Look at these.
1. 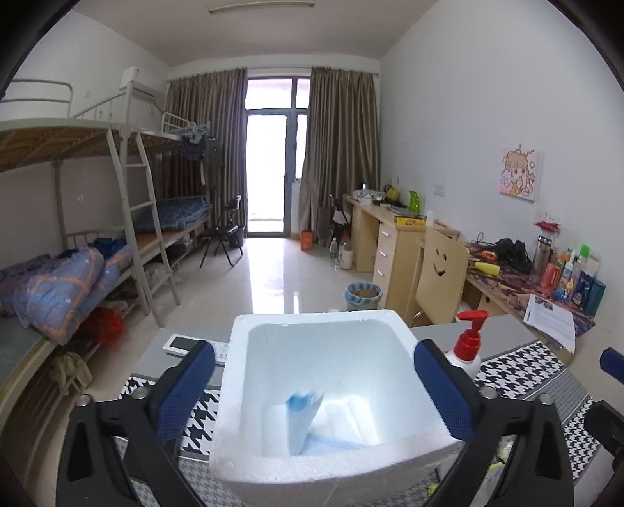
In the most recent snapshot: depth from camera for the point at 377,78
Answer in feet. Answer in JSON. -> {"estimate_ft": 9.1}
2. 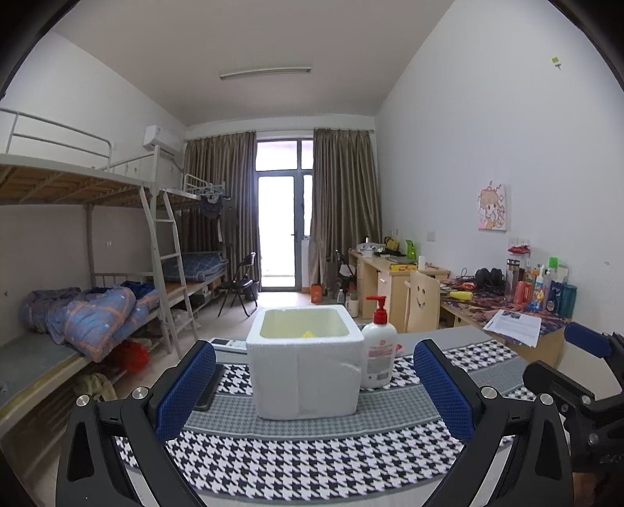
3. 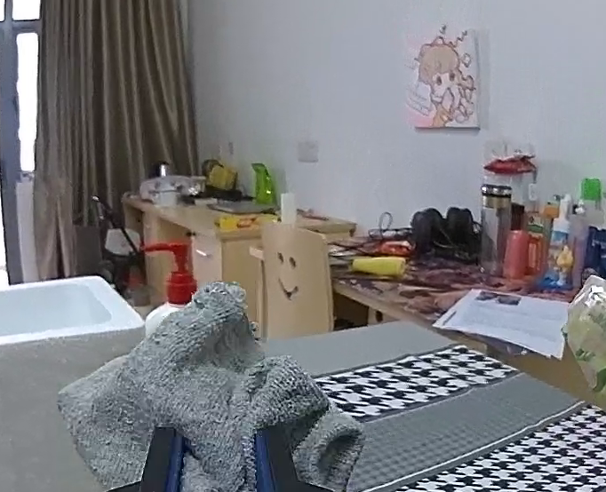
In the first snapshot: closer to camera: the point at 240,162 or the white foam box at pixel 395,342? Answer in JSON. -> {"estimate": "white foam box at pixel 395,342"}
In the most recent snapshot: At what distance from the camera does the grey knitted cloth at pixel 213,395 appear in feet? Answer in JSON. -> {"estimate_ft": 0.4}
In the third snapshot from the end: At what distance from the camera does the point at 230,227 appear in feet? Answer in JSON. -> {"estimate_ft": 9.0}
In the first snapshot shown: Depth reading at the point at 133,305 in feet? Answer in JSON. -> {"estimate_ft": 5.1}
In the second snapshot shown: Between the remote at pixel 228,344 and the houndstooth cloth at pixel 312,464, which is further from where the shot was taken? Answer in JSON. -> {"estimate": "remote"}
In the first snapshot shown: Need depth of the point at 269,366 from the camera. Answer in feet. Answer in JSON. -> {"estimate_ft": 0.8}
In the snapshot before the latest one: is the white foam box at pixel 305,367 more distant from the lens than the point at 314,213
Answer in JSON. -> {"estimate": false}
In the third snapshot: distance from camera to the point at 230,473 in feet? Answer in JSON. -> {"estimate_ft": 0.4}
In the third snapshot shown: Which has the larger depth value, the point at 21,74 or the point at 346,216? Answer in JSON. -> {"estimate": "point at 21,74"}
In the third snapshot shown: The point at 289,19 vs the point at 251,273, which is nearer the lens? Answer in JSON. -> {"estimate": "point at 251,273"}
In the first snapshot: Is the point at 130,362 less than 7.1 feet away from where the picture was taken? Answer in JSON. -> {"estimate": true}
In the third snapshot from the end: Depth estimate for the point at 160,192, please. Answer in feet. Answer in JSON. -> {"estimate_ft": 10.3}
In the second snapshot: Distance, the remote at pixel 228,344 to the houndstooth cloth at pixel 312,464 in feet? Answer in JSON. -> {"estimate_ft": 1.4}
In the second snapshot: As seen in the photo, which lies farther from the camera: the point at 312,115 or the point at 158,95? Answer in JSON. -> {"estimate": "point at 312,115"}
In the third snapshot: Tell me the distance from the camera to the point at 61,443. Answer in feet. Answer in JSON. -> {"estimate_ft": 1.1}
